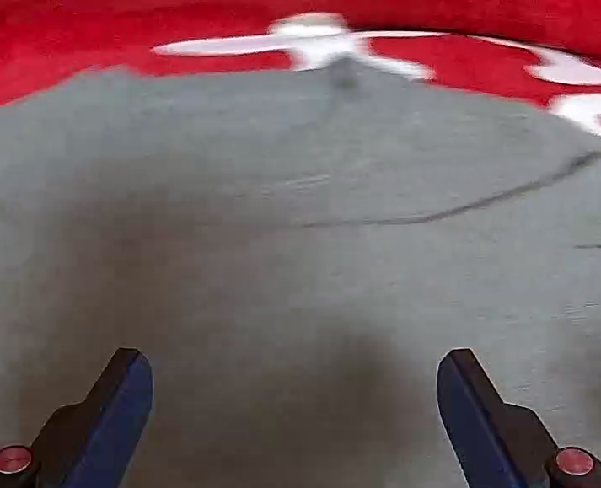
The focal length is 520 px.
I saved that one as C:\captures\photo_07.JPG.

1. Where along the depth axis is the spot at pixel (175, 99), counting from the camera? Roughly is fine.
The z-distance from the camera to the spot at pixel (175, 99) is 245 mm.
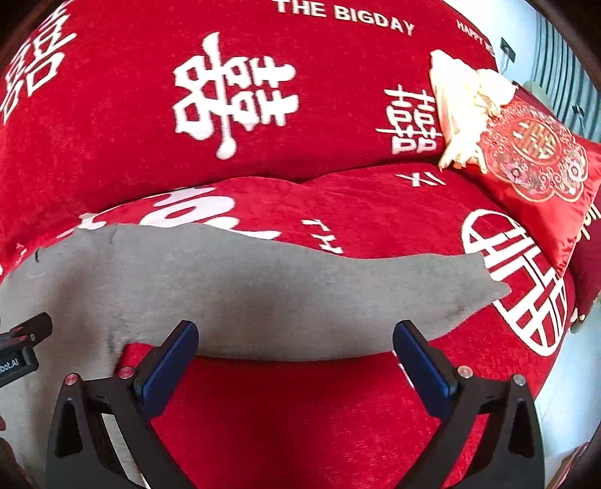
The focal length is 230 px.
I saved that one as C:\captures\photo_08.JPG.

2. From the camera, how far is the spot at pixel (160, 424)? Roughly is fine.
The depth of the spot at pixel (160, 424) is 107 mm.
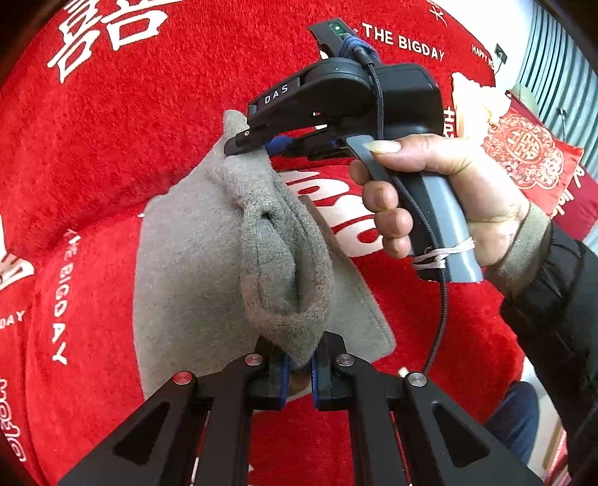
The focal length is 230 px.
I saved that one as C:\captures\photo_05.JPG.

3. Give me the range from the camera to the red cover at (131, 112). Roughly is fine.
The red cover at (131, 112) has a depth from the camera of 214 mm.
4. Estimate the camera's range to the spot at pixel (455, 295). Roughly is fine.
The spot at pixel (455, 295) lies at roughly 261 mm from the camera.
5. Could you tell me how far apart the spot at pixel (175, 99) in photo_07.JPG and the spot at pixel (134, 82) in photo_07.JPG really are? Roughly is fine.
Between the spot at pixel (175, 99) in photo_07.JPG and the spot at pixel (134, 82) in photo_07.JPG, the distance is 27 mm.
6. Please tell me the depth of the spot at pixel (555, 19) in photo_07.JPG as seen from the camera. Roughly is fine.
The z-distance from the camera to the spot at pixel (555, 19) in photo_07.JPG is 303 mm.
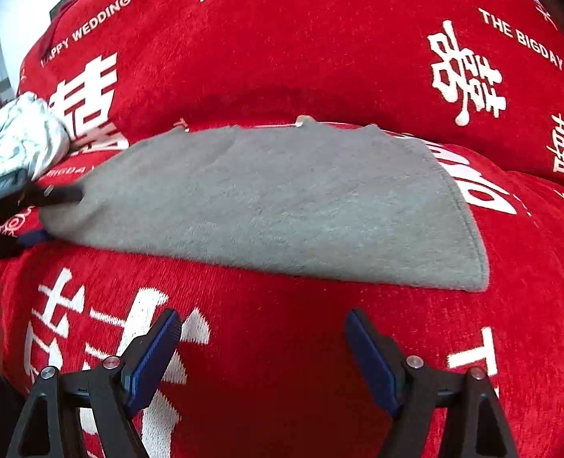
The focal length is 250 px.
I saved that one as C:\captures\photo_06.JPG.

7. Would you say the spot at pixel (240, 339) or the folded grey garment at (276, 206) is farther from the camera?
Between the spot at pixel (240, 339) and the folded grey garment at (276, 206), the greater distance from the camera belongs to the folded grey garment at (276, 206).
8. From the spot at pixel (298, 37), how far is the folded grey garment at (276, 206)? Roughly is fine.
distance from the spot at pixel (298, 37) to the folded grey garment at (276, 206) is roughly 328 mm
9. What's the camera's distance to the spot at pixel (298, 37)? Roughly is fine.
The camera sees the spot at pixel (298, 37) at a depth of 317 mm.
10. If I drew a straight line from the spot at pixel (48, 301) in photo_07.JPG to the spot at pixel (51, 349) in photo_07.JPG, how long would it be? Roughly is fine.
The segment joining the spot at pixel (48, 301) in photo_07.JPG and the spot at pixel (51, 349) in photo_07.JPG has a length of 19 mm.
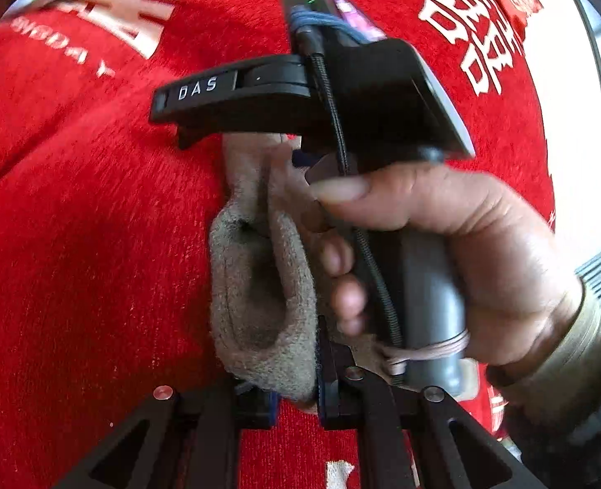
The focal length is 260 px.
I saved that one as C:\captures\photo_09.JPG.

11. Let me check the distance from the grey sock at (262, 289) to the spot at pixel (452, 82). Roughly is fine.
The distance from the grey sock at (262, 289) to the spot at pixel (452, 82) is 440 mm.
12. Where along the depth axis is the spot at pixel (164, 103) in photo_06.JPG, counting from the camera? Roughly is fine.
The camera sees the spot at pixel (164, 103) in photo_06.JPG at a depth of 406 mm.
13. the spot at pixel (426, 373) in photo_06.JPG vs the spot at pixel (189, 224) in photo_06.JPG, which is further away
Between the spot at pixel (189, 224) in photo_06.JPG and the spot at pixel (426, 373) in photo_06.JPG, the one that lies farther from the camera is the spot at pixel (189, 224) in photo_06.JPG.
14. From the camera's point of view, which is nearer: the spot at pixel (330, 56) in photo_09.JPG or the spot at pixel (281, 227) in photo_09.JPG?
The nearer to the camera, of the spot at pixel (330, 56) in photo_09.JPG and the spot at pixel (281, 227) in photo_09.JPG, is the spot at pixel (330, 56) in photo_09.JPG.
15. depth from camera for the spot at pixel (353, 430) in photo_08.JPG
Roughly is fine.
The camera is separated from the spot at pixel (353, 430) in photo_08.JPG by 116 mm.
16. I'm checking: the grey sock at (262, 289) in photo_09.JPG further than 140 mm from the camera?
no
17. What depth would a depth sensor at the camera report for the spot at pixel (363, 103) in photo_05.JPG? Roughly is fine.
The range from the camera to the spot at pixel (363, 103) in photo_05.JPG is 114 mm.
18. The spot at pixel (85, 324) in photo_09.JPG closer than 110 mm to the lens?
yes
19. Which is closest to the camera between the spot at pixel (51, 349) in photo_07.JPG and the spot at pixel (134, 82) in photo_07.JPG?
In the comparison between the spot at pixel (51, 349) in photo_07.JPG and the spot at pixel (134, 82) in photo_07.JPG, the closer to the camera is the spot at pixel (51, 349) in photo_07.JPG.
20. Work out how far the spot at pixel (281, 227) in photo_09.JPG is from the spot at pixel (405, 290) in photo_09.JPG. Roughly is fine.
Between the spot at pixel (281, 227) in photo_09.JPG and the spot at pixel (405, 290) in photo_09.JPG, the distance is 60 mm.
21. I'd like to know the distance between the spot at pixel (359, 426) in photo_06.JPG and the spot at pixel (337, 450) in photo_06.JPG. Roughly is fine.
In the real scene, the spot at pixel (359, 426) in photo_06.JPG and the spot at pixel (337, 450) in photo_06.JPG are separated by 16 mm, point to point.
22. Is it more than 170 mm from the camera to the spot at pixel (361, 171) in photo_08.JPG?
yes
